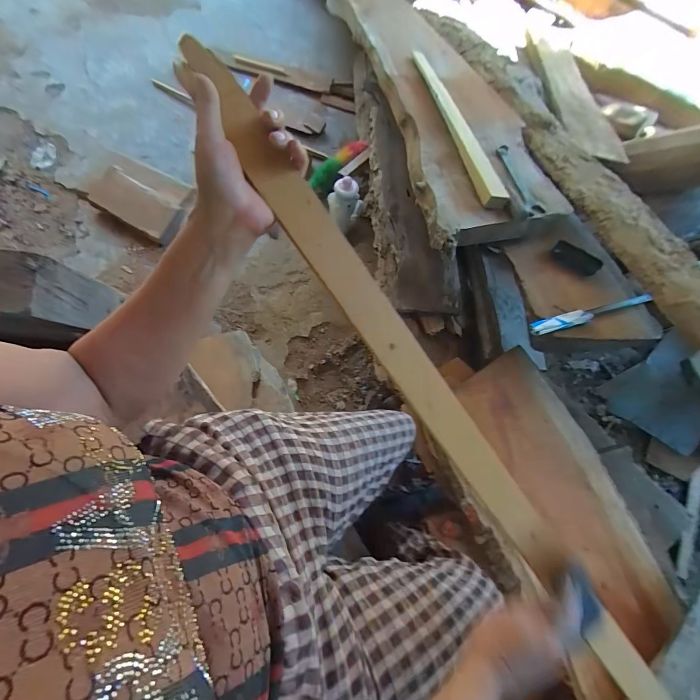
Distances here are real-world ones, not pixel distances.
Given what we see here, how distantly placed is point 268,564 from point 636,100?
82.19 inches

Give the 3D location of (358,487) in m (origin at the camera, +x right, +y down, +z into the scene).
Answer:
(0.012, 0.197, 0.498)

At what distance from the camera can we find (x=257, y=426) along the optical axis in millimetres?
443

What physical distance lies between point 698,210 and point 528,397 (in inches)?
35.13

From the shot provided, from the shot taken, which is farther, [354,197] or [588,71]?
[588,71]

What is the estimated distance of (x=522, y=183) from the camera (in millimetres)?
872

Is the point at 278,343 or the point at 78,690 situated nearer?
the point at 78,690

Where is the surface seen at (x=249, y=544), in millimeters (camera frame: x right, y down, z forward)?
(-85, 164, 293)

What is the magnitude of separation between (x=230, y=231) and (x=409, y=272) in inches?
31.51

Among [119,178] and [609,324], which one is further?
[119,178]

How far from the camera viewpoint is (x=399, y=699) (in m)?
0.35

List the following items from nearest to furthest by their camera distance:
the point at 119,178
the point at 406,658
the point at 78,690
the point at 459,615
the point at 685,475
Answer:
the point at 78,690 < the point at 406,658 < the point at 459,615 < the point at 685,475 < the point at 119,178

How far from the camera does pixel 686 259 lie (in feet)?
2.34

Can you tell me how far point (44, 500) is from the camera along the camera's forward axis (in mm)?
168

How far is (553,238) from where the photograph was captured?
844 millimetres

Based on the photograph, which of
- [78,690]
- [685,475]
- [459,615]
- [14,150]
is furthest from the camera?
[14,150]

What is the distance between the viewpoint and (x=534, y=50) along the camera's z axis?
1.47 metres

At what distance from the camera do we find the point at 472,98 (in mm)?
1025

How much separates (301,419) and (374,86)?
1457 mm

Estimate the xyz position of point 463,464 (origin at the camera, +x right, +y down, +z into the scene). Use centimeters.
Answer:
(12.4, 12.5, 38.0)

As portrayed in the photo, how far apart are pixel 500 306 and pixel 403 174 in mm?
540

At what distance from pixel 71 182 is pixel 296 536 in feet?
5.67

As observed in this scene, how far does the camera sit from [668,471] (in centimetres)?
110.2
